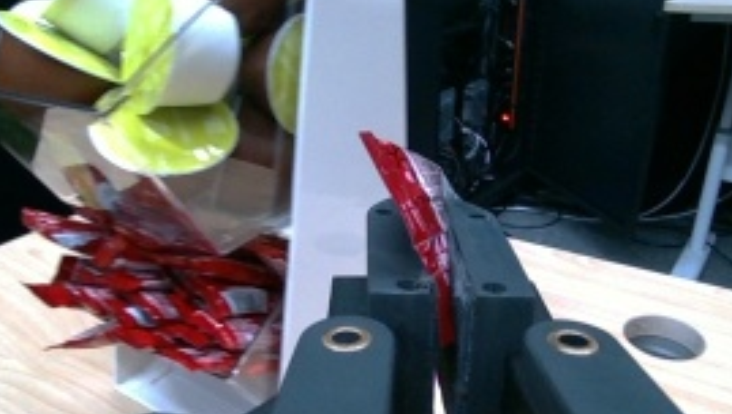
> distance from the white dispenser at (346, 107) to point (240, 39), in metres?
Around 0.060 m, point to point.
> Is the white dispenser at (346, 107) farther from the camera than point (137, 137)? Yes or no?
Yes
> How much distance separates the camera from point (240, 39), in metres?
0.237 m, roughly.
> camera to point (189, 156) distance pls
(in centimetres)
Its depth is about 22.4 cm.
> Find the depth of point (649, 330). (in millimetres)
Roughly 411 mm.
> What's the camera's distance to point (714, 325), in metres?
About 0.393 m from the camera.
